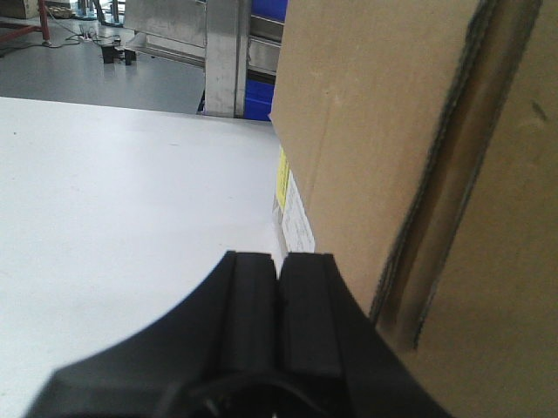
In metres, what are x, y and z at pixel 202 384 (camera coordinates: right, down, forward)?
(-0.009, 0.027, 0.062)

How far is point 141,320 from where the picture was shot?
0.32 metres

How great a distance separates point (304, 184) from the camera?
0.23m

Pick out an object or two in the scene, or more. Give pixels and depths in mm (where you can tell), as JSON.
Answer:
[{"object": "box", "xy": [392, 157], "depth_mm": 130}, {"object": "table", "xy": [132, 192], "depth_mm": 477}, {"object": "yellow sticker", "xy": [281, 178]}, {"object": "silver metal shelf", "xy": [227, 52], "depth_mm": 663}, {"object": "white label", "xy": [296, 219], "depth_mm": 262}]

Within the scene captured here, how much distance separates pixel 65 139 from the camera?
576 mm

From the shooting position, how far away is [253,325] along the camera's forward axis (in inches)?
3.18

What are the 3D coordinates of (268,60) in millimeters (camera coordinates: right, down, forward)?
(2, -206, 686)

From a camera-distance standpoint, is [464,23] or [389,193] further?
[389,193]

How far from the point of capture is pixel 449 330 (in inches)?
4.96

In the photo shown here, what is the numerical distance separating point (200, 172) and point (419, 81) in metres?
0.43

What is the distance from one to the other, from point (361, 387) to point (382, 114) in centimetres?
9.7

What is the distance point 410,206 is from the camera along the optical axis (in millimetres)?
118

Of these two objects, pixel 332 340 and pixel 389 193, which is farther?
pixel 389 193

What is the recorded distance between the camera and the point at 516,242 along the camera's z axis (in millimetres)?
112

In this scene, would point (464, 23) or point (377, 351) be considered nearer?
point (377, 351)

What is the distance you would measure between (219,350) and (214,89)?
2.131 ft

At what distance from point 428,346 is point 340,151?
0.271 feet

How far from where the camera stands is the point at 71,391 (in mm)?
56
